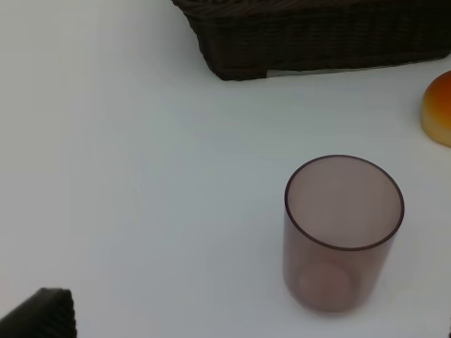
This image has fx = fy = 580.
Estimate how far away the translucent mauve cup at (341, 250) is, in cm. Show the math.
Real size ~ 10.4 cm
Edge pixels: (340, 313), (345, 155)
Size in the image = sqrt((345 - 340)**2 + (313 - 155)**2) = 158 px
Depth = focal length * real size / size in the image = 580 * 10.4 / 158 = 38.2 cm
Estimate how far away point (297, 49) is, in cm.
50.9
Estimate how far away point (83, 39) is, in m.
0.58
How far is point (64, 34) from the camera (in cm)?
58.2
